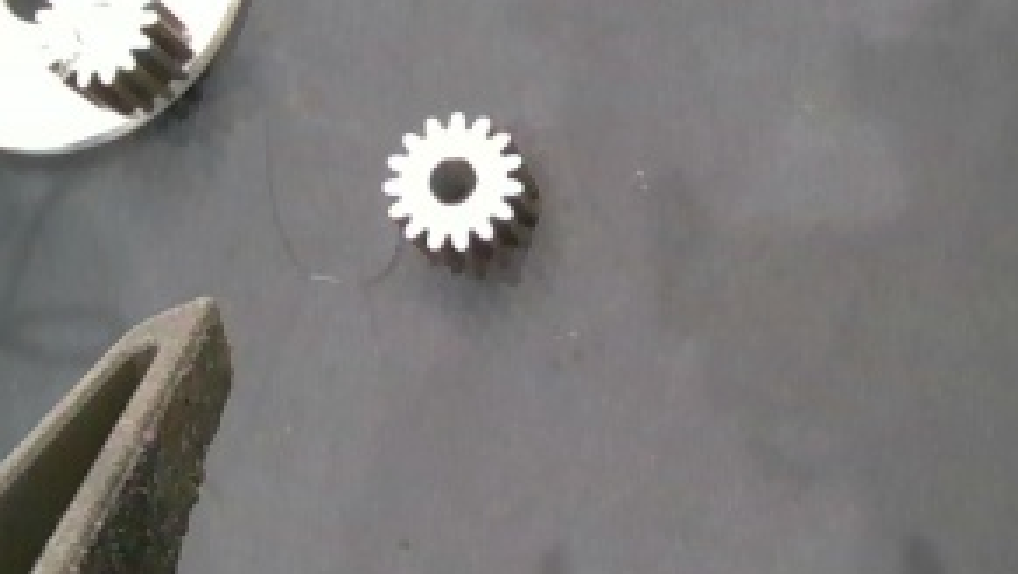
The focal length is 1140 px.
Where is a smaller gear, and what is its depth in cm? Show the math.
Pixel: (463, 197)
Opposite edges: (407, 237), (514, 151)
Apparent span = √((514 - 407)² + (237 - 151)²) = 137 px
Physical span ≈ 4.0 cm
Distance from the camera = focal length × physical span / apparent span = 1140 × 4.0 / 137 = 33.3 cm
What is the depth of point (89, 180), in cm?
38.2
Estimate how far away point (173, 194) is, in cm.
37.6
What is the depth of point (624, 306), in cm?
34.2
